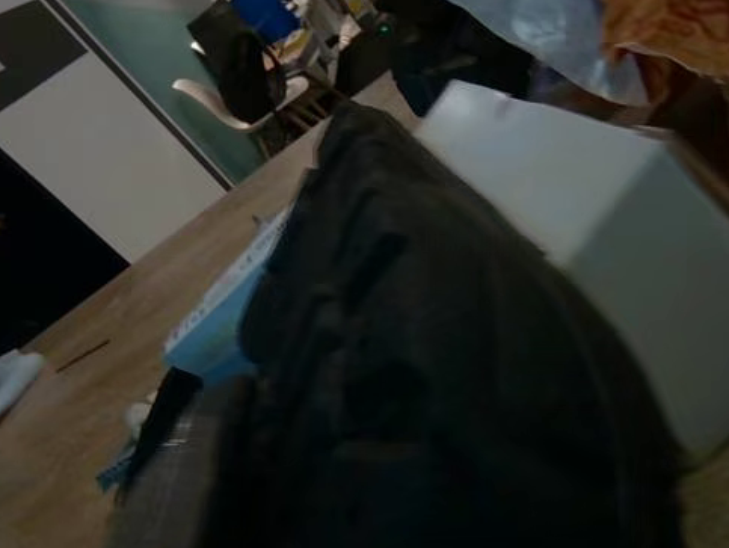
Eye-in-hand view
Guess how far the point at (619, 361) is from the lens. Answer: 7.8 cm
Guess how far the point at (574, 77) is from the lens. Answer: 16.9 cm
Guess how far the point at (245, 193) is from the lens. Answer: 61.7 cm
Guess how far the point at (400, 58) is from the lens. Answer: 31.0 cm
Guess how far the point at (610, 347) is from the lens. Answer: 7.8 cm
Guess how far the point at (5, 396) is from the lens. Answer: 61.6 cm
